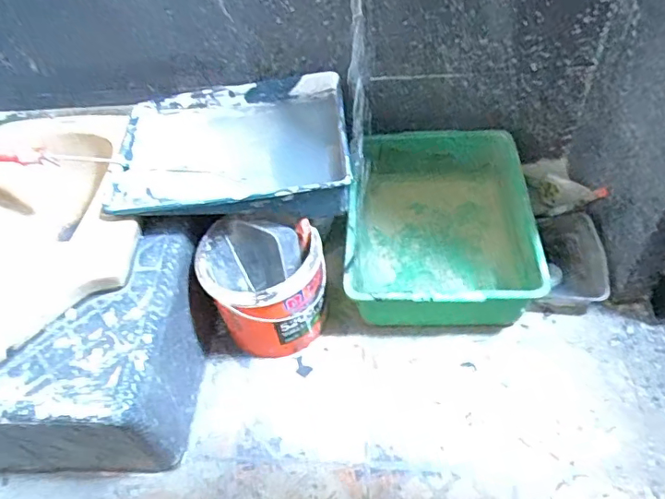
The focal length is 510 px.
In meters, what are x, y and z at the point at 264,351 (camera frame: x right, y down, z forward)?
(-0.113, 0.169, 0.850)

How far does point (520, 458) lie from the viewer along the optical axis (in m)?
0.72

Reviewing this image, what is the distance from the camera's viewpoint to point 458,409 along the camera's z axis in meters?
0.77

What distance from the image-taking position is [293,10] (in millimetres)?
854

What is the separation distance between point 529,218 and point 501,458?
0.37m

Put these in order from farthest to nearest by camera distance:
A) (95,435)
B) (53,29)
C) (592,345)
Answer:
1. (53,29)
2. (592,345)
3. (95,435)

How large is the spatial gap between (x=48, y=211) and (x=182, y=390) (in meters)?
0.45

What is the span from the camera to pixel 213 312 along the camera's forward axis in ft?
2.98

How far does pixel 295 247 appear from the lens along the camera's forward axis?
2.566 feet

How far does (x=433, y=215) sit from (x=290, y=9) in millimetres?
452

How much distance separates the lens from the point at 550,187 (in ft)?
3.32

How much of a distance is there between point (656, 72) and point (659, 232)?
218 millimetres

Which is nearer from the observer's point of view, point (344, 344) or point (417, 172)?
point (344, 344)

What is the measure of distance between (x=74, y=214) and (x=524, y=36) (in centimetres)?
87.2

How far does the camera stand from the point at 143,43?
0.91 meters

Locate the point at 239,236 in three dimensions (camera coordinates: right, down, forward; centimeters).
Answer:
(-15.2, -2.1, 84.2)

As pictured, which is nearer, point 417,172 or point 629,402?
point 629,402

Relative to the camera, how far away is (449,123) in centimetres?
98.3

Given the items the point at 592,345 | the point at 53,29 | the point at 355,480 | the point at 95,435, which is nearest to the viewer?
the point at 95,435

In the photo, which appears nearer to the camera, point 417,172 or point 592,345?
point 592,345

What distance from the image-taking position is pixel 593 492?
68.1 centimetres

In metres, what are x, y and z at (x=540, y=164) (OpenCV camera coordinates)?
(0.422, -0.173, 1.043)

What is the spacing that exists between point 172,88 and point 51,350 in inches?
21.06
